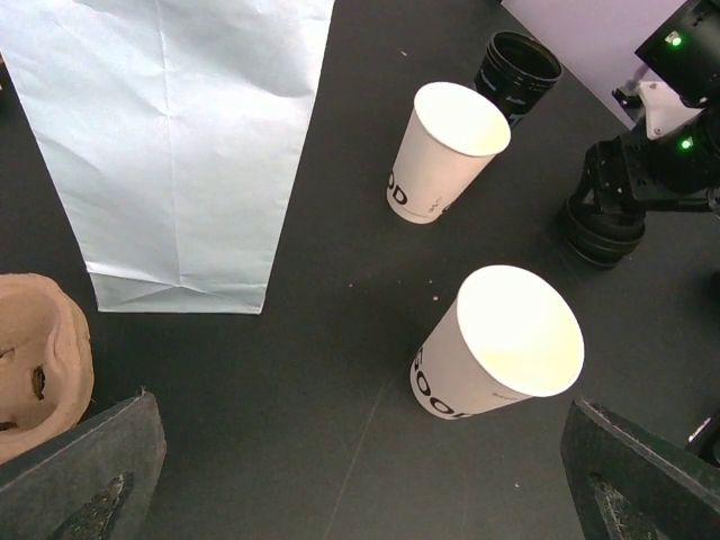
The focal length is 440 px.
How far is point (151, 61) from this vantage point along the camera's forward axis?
0.522ft

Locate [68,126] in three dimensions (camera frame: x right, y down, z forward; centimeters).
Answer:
(-12.3, -6.2, 18.2)

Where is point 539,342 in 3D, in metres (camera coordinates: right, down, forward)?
(0.120, 0.046, 0.297)

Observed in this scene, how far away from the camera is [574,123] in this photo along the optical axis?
644 millimetres

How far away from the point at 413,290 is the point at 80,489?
1.125ft

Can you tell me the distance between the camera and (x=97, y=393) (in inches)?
11.14

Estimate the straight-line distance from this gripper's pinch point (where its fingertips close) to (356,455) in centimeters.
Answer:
23.5

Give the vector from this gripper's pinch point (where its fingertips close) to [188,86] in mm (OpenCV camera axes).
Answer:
(-67, -105, 72)

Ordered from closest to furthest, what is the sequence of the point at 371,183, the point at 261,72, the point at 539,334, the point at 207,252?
the point at 261,72
the point at 207,252
the point at 539,334
the point at 371,183

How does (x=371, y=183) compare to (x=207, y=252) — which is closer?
(x=207, y=252)

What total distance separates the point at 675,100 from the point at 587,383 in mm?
265

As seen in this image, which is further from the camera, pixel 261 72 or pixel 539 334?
pixel 539 334

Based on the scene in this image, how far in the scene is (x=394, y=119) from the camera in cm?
52.3

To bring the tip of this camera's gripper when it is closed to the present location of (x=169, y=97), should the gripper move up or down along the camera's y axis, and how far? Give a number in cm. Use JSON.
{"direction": "up", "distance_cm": 10.2}

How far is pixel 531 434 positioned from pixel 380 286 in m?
0.17

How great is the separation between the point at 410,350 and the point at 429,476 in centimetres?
9.7

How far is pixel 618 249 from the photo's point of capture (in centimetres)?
47.2

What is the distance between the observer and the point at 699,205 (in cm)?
38.6

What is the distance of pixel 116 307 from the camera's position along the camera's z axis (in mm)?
311

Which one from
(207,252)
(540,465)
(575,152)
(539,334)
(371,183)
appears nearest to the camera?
(207,252)

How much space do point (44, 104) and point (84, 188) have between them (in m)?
0.05

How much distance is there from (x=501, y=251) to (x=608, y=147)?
0.14 meters

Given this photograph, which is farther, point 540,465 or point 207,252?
point 540,465

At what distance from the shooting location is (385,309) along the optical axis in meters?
0.38

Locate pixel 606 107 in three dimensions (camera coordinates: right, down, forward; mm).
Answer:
(394, -267, 701)

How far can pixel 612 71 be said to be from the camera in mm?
735

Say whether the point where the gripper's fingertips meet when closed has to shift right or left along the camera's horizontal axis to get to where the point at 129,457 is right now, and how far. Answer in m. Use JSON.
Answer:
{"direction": "left", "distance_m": 0.044}
